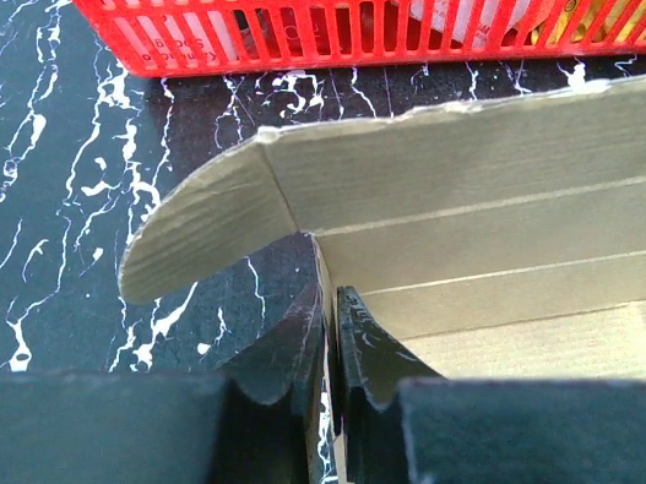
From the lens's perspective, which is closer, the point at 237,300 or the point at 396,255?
the point at 396,255

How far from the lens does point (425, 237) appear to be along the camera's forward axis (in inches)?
5.77

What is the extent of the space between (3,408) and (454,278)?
164 mm

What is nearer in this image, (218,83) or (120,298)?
(120,298)

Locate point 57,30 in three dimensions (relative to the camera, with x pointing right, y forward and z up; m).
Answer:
(-0.214, 0.384, 0.171)

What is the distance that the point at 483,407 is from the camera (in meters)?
0.033

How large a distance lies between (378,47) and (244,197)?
231 millimetres

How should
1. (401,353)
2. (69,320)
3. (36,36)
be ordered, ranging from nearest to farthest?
(401,353), (69,320), (36,36)

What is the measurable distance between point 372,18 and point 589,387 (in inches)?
11.64

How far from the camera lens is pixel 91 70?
357 millimetres

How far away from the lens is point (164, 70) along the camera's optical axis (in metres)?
0.325

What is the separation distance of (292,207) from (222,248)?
0.020 m

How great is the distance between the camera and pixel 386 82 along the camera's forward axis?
324 millimetres

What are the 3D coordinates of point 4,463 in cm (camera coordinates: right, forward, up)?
(-2.0, 3.1, -1.4)

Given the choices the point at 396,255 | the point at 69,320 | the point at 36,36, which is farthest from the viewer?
the point at 36,36

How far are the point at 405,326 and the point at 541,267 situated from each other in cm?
7.0

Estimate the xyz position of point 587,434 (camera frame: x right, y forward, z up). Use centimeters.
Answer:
(1.7, 3.1, -1.3)

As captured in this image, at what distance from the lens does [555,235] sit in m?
0.156

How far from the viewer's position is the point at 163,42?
0.307m

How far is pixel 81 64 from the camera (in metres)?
0.361

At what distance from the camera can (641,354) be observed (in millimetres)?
226

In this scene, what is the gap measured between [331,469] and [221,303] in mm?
101

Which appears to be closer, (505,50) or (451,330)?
(451,330)
